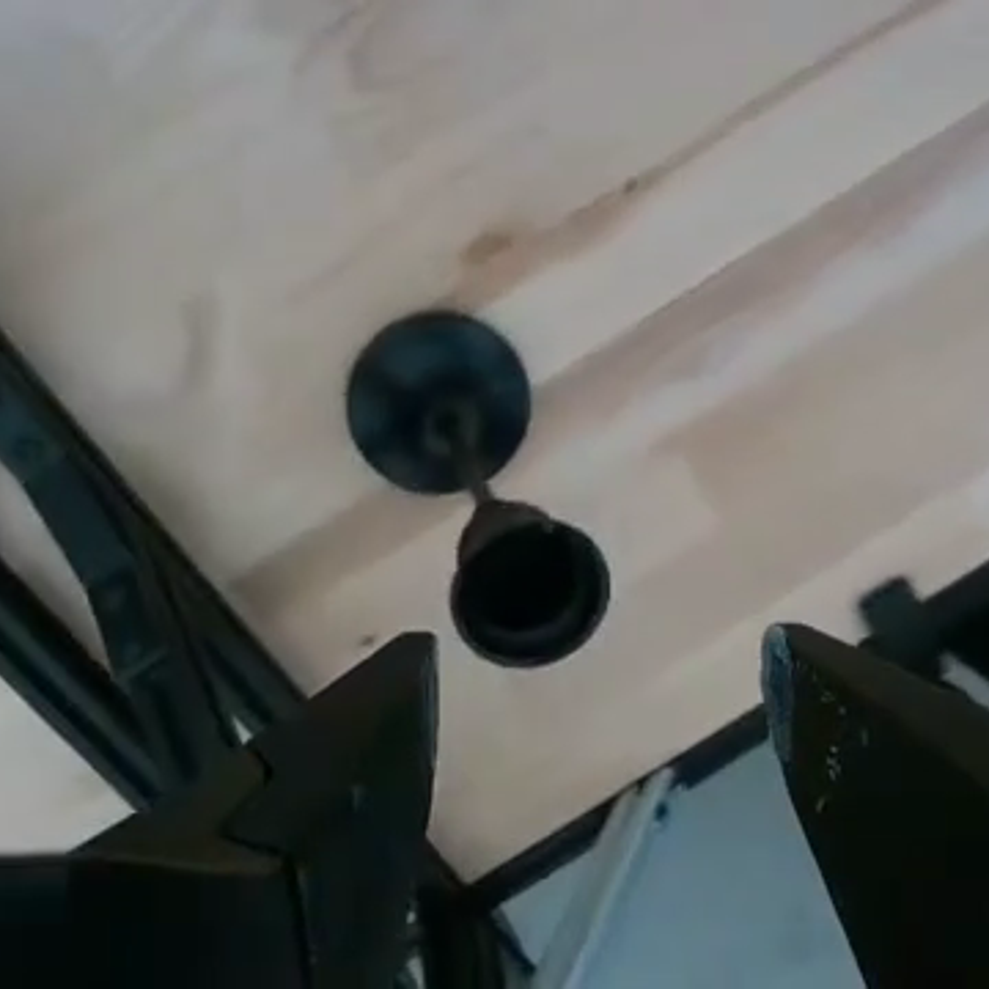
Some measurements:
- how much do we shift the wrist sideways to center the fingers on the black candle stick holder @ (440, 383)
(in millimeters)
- left: 37 mm
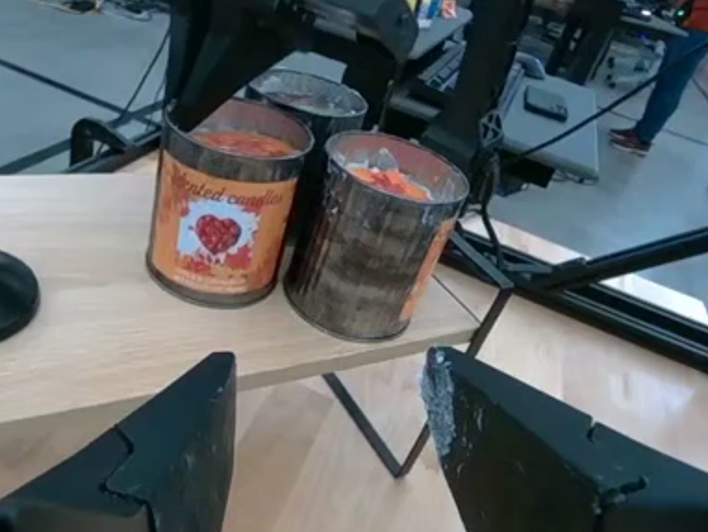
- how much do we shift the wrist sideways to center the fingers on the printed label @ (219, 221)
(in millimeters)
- left: 36 mm
